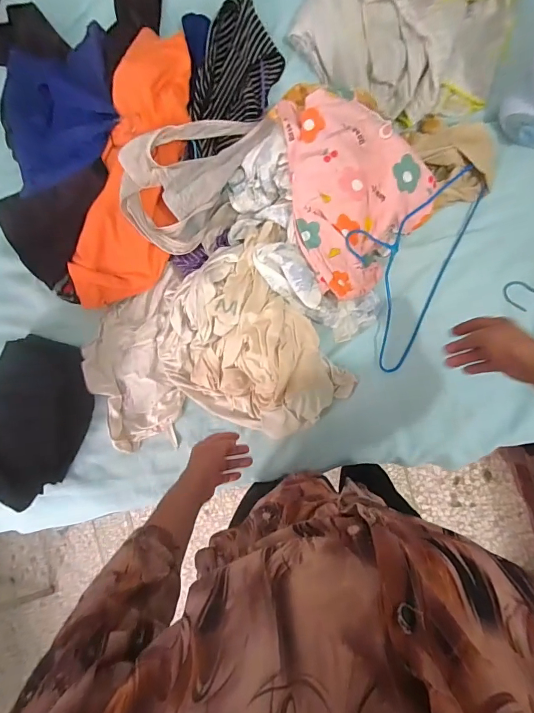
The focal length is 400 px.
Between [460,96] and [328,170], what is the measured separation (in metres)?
0.31

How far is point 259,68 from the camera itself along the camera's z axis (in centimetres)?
76.4

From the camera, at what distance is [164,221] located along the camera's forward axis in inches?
31.46

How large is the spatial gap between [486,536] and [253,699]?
134.0 cm

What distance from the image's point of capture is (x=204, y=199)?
720 millimetres

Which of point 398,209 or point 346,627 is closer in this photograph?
point 346,627

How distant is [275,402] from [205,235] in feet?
1.13

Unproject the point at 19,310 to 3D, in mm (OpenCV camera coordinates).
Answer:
(-540, -101, 863)

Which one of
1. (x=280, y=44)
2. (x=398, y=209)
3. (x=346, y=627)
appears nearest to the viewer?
(x=346, y=627)

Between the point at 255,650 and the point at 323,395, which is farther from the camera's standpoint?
the point at 323,395

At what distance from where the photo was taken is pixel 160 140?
2.411 feet

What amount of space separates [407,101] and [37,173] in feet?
2.33

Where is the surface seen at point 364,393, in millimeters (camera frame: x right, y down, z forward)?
(185, 71, 753)

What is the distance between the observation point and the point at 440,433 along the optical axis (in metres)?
0.74

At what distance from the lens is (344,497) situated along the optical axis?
0.45 metres

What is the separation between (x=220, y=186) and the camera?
2.399 ft

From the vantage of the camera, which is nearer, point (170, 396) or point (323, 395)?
point (323, 395)

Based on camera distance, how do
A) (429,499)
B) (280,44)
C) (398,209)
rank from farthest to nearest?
(429,499) → (280,44) → (398,209)

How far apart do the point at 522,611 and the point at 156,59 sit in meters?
0.92

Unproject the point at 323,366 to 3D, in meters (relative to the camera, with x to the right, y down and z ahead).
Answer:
(0.104, 0.018, 0.731)

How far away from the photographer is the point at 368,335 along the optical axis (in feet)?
2.45

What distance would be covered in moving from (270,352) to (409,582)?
19.39 inches

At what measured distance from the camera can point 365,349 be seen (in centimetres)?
74.9
